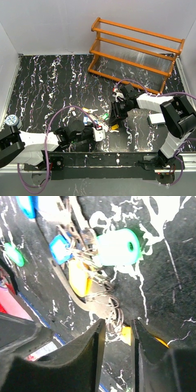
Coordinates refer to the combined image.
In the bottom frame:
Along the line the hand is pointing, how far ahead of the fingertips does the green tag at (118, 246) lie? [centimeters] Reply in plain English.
The green tag at (118, 246) lies ahead of the gripper tips, along the gripper axis, by 2.4 centimeters.
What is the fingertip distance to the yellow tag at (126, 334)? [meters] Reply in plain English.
The distance separating the yellow tag at (126, 334) from the fingertips is 0.038 meters.
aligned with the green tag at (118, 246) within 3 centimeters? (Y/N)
N.
